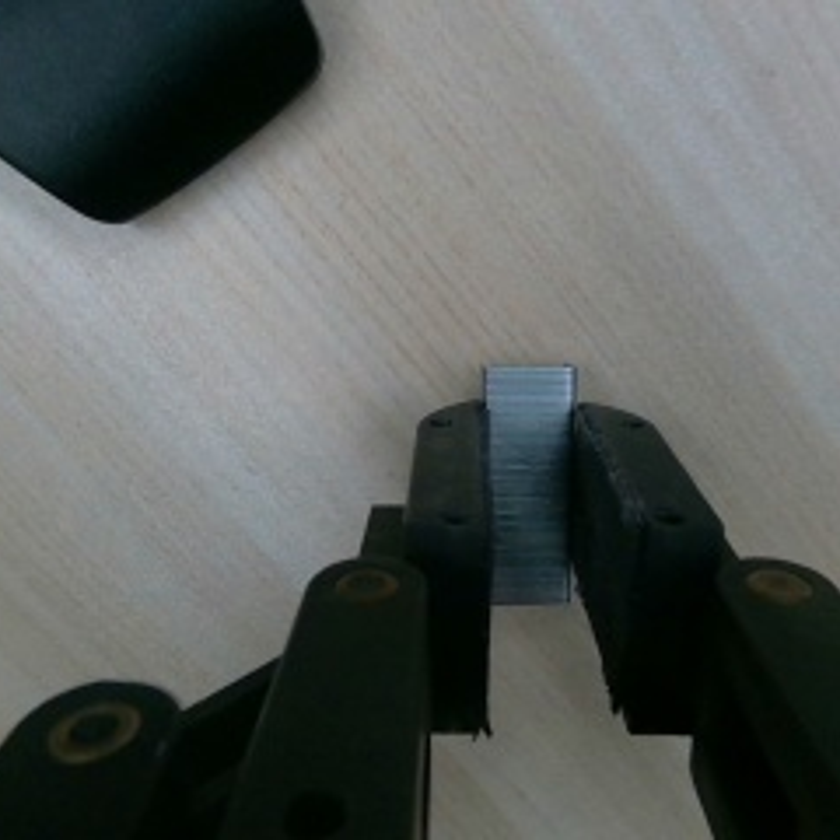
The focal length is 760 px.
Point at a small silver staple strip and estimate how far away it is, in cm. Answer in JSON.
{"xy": [530, 393], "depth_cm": 10.5}
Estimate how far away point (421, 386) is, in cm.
11.6
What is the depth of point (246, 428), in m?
0.12
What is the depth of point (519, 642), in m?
0.12
